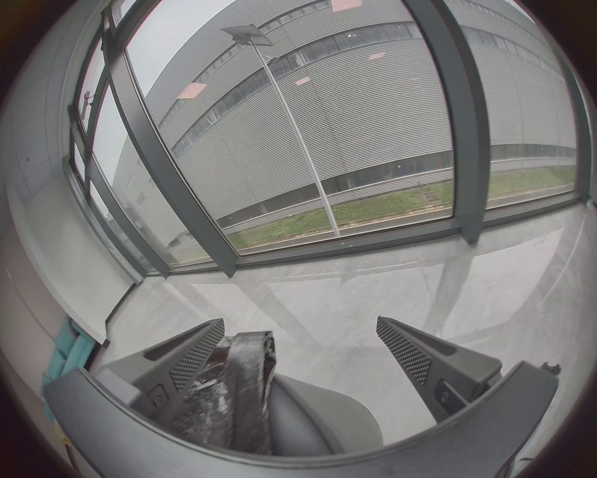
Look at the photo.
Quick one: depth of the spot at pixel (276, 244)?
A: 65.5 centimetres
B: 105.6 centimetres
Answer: B
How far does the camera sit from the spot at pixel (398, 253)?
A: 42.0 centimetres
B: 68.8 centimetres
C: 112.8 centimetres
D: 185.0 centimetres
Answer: B
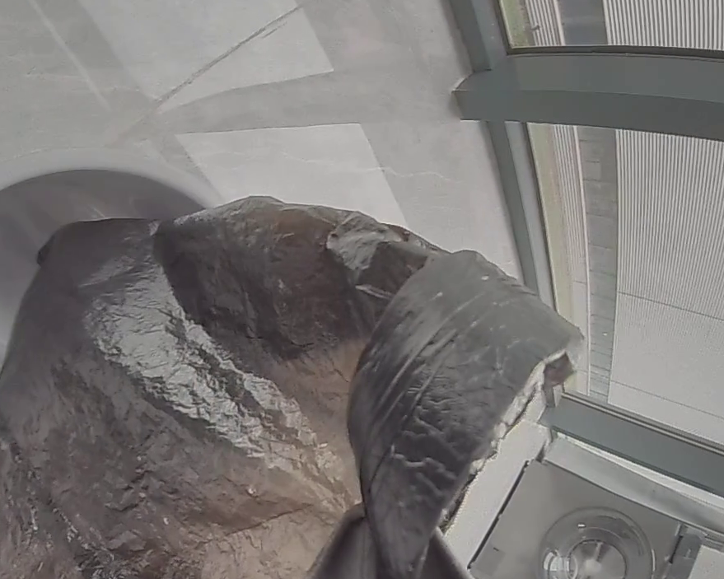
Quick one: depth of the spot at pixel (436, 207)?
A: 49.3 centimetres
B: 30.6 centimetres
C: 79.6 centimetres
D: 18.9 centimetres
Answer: C
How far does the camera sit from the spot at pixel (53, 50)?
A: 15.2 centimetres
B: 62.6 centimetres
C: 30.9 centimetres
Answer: C
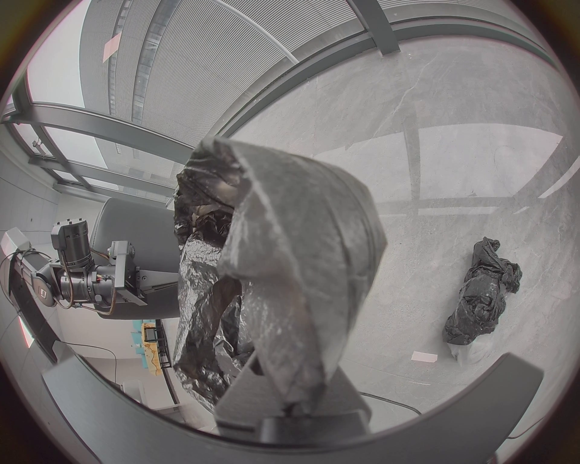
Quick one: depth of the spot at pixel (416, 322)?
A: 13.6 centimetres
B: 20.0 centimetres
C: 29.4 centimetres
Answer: B
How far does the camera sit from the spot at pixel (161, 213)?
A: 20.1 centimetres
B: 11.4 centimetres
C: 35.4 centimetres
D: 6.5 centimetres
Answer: C
